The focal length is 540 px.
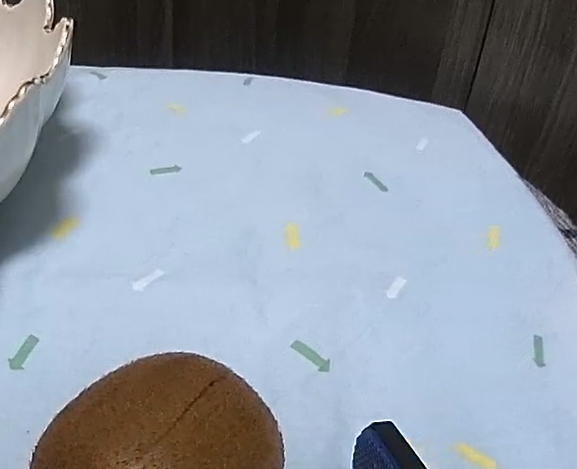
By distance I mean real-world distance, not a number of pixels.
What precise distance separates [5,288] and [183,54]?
501 millimetres

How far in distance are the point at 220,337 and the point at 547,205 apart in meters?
0.210

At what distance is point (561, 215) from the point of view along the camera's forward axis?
27.9cm

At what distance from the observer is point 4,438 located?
136 mm

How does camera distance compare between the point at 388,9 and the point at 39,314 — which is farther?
the point at 388,9

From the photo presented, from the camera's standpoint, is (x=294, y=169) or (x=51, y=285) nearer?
(x=51, y=285)

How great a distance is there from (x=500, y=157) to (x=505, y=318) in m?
0.123

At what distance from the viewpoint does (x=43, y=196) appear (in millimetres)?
220

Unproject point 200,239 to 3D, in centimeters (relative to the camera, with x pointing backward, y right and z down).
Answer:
(-21.4, -3.5, 0.2)

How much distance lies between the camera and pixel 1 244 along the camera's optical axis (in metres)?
0.194

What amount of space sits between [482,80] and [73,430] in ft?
1.149

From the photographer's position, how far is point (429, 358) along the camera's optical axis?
18.4 cm

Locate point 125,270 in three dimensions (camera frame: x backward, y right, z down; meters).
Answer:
(-0.195, -0.061, 0.013)

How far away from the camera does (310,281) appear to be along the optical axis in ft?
0.674

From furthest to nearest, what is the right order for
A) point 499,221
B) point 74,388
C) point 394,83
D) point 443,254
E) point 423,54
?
point 394,83
point 423,54
point 499,221
point 443,254
point 74,388

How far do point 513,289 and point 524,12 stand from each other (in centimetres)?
20.2

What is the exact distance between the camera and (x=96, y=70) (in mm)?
320

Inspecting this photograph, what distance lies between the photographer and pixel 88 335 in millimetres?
170

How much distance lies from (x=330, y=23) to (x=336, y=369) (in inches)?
13.67

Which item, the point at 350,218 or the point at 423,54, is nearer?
the point at 350,218

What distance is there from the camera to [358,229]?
0.767ft

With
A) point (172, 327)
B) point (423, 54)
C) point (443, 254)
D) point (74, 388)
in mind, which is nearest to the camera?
point (74, 388)

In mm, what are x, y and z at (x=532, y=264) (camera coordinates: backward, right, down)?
(-227, 112, 11)
